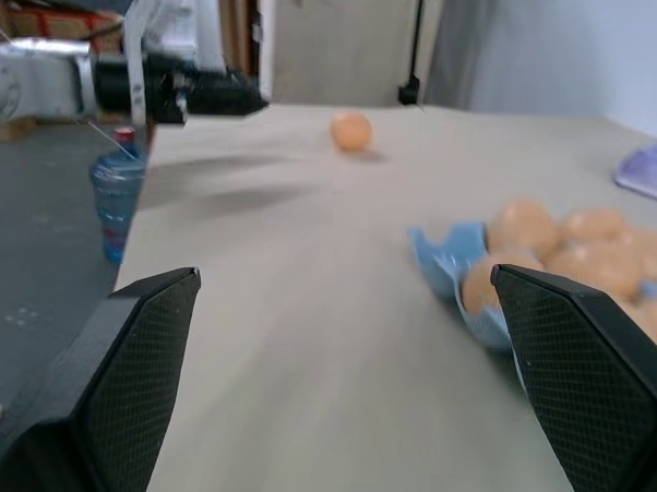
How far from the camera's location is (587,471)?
0.069 meters

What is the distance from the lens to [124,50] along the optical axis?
1.006 feet

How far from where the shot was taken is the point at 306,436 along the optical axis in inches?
6.58

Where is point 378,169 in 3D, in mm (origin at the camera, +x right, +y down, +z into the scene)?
(52, -81, 456)

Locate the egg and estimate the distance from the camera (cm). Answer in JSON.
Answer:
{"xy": [350, 130], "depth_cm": 48.2}

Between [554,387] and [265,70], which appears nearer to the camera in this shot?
[554,387]

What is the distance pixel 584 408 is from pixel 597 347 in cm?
1.1

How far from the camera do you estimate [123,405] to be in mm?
64

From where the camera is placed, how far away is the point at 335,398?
0.606 feet

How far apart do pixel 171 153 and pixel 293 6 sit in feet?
1.943

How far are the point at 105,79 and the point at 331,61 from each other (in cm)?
73.2

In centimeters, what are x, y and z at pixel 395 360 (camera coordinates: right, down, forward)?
(3.2, 5.5, 20.8)

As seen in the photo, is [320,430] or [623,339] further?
[320,430]

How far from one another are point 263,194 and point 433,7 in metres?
0.844

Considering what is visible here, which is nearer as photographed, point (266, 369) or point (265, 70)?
point (266, 369)

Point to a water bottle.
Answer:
(115, 198)

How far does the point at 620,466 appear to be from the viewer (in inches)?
2.43

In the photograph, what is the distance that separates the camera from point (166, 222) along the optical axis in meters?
0.312

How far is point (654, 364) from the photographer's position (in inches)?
2.41
